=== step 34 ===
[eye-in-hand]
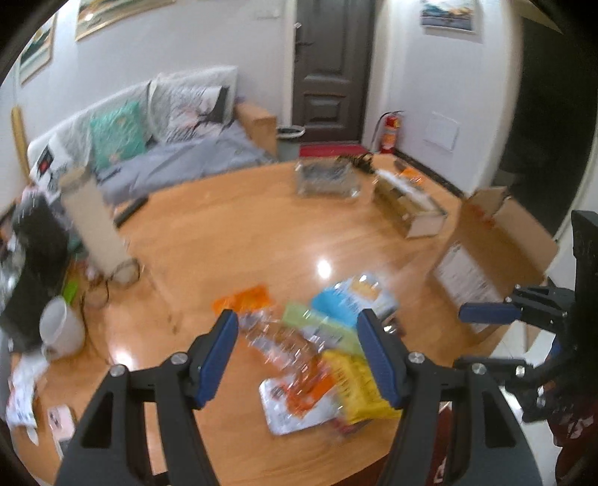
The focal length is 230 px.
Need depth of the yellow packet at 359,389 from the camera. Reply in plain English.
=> Roughly 7.4 inches.
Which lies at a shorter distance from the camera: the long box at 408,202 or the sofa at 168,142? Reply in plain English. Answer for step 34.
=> the long box
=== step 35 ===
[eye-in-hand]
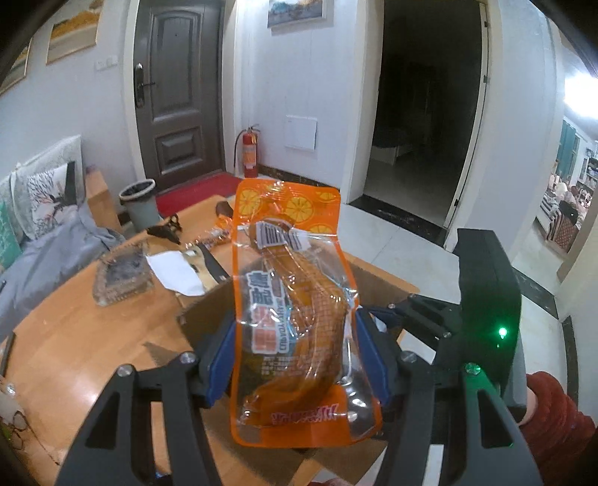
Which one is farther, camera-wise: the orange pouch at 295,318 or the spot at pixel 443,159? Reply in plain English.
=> The spot at pixel 443,159 lies farther out.
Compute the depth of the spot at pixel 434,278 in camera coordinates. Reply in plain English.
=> Somewhere near 44.5 inches.
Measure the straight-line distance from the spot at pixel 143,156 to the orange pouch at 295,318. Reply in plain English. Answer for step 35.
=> Looks like 79.9 inches.
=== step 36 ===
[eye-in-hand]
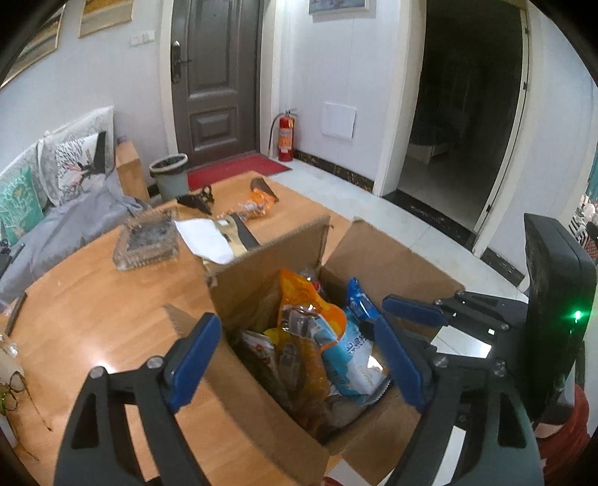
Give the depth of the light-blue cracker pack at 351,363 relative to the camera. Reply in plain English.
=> Approximately 7.1 inches.
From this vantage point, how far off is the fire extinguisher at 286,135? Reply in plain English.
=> Depth: 72.9 inches.
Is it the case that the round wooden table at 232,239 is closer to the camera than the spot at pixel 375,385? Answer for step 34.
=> No.
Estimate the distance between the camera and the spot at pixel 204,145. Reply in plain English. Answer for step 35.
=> The depth is 75.3 inches.
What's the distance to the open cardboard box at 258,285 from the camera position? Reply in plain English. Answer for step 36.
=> About 7.6 inches from the camera.
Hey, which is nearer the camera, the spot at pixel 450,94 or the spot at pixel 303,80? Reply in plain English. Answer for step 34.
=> The spot at pixel 450,94.
